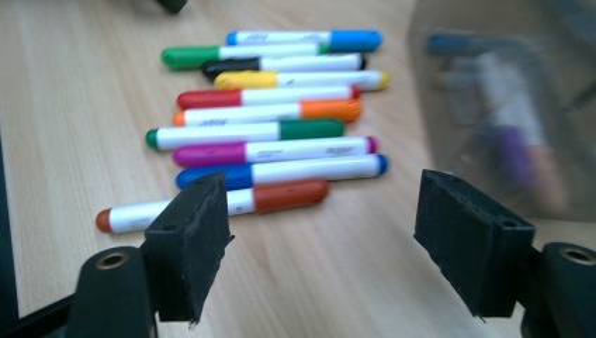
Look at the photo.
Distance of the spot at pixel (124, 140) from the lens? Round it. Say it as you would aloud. Twenty-one centimetres.
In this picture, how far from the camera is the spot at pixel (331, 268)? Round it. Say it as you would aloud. Eighteen centimetres.
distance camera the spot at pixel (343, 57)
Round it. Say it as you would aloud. Twenty-five centimetres.
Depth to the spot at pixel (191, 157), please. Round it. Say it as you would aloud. Nineteen centimetres.
